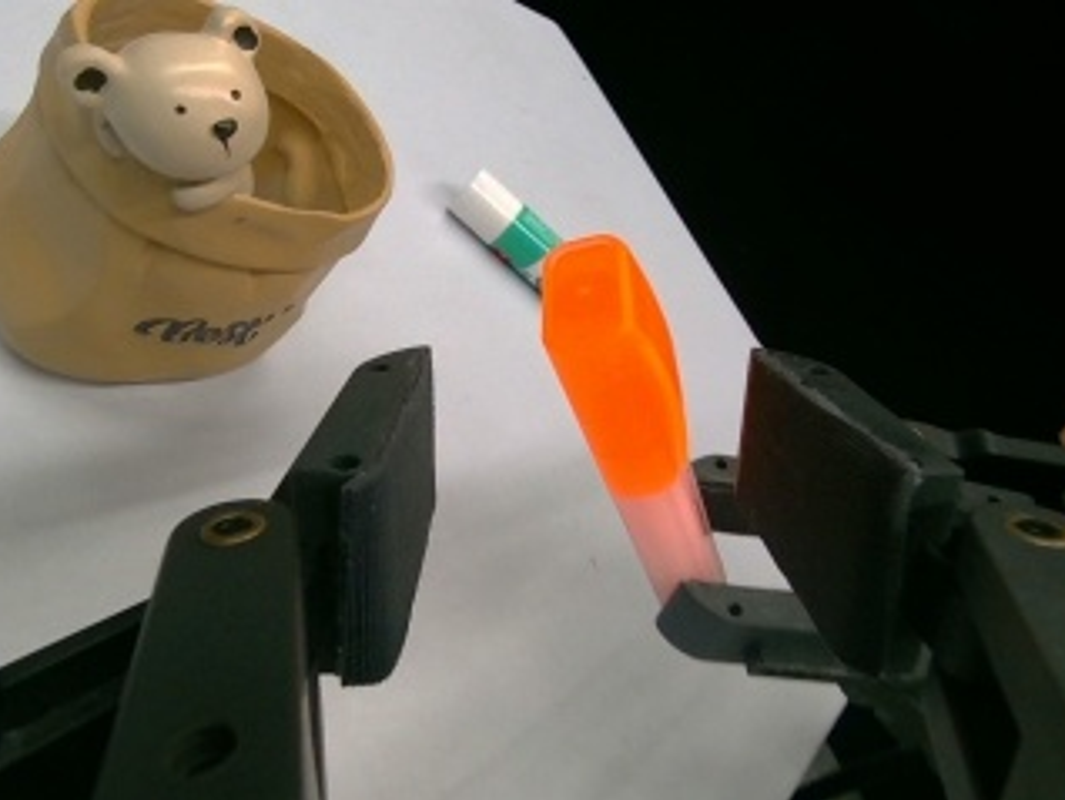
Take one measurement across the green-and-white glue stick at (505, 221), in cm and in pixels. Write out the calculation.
Real size ~ 2.4 cm
Endpoints: (486, 243), (522, 203)
Size in pixels = sqrt((522 - 486)**2 + (243 - 203)**2) = 54 px
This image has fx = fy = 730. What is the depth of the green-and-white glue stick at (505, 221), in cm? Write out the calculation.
Depth = focal length * real size / size in pixels = 730 * 2.4 / 54 = 32.4 cm
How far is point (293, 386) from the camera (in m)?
0.234
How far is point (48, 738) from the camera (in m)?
0.061
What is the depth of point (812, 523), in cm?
9.1
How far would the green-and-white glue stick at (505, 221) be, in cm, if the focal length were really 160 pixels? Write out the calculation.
Depth = focal length * real size / size in pixels = 160 * 2.4 / 54 = 7.1 cm
